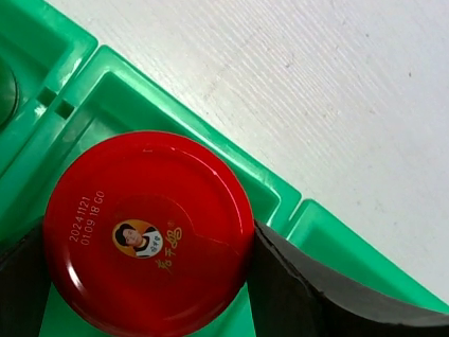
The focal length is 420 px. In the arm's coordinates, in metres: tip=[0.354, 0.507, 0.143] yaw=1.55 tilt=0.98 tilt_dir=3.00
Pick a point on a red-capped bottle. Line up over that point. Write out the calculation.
Red-capped bottle: pixel (148, 233)
Going straight down, the gripper lands at: (150, 228)
Offset right in the image ≈ -0.004 m
Offset up in the image ≈ -0.001 m
Image right, in the arm's axes = (cos(yaw), sin(yaw)) = (cos(1.55), sin(1.55)) = (0.021, 1.000)
Image up, in the arm's axes = (-sin(yaw), cos(yaw)) = (-1.000, 0.021)
Move = offset right × image right + offset up × image up = -0.004 × (0.021, 1.000) + (-0.001) × (-1.000, 0.021) = (0.001, -0.004) m
New position = tip + move = (0.354, 0.507) + (0.001, -0.004) = (0.355, 0.503) m
Distance to move = √(0.001² + (-0.004)²) = 0.004 m
Lined up already (within 0.02 m)? 0.004 < 0.02, so yes
